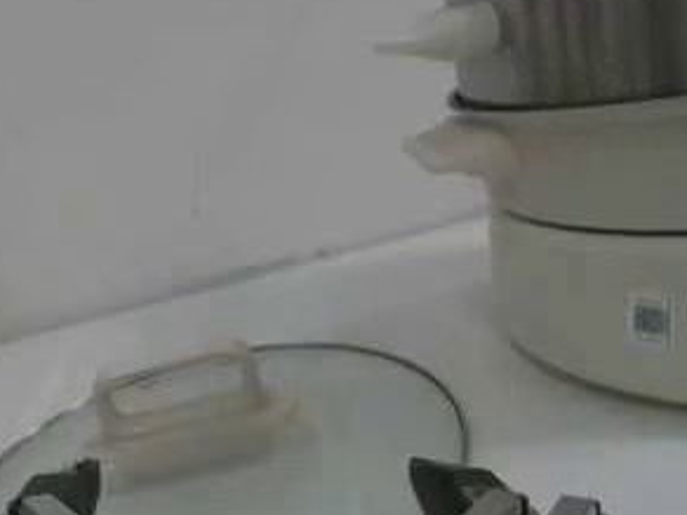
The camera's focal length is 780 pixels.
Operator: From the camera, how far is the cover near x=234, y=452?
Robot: 16.7 in
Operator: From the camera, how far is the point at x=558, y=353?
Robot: 16.5 in
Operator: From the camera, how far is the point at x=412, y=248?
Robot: 28.1 in
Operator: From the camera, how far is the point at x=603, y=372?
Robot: 15.6 in
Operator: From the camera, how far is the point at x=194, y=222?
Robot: 28.3 in
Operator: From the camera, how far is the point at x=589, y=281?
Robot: 15.2 in
